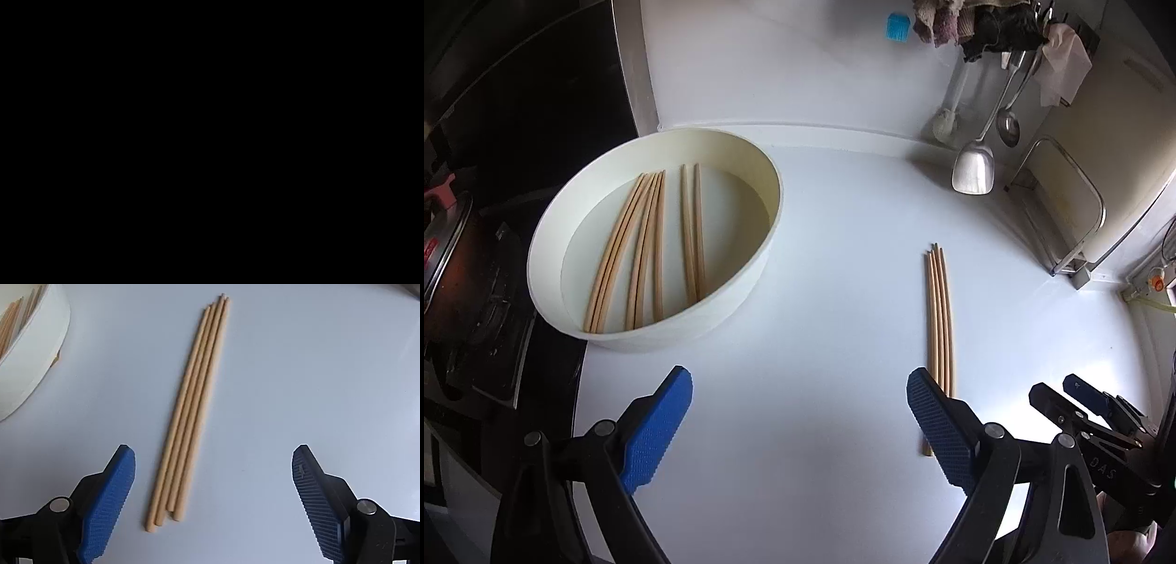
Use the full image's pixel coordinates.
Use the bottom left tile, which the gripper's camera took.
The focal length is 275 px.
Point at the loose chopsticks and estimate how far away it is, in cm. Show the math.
Pixel: (192, 408)
Endpoints: (173, 410), (205, 418)
Span in pixels = √((205 - 173)² + (418 - 410)²) = 33 px
True span ≈ 3.0 cm
Distance from the camera = focal length · true span / span in pixels = 275 · 3.0 / 33 = 25.0 cm
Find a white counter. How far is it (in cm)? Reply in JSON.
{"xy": [301, 332], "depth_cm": 26.5}
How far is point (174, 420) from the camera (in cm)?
24.1
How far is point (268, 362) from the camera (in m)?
0.256
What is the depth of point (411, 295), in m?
0.258
